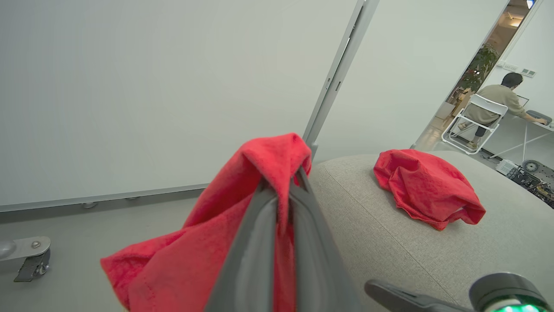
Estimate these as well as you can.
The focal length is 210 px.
How far away does the spot at (142, 161) sit from the point where this was shot? Answer: 54.7 cm
How far does the camera sit from the person at (495, 92)? Answer: 247.7 cm
Quick one: depth of the spot at (182, 12)? Answer: 41.1 cm
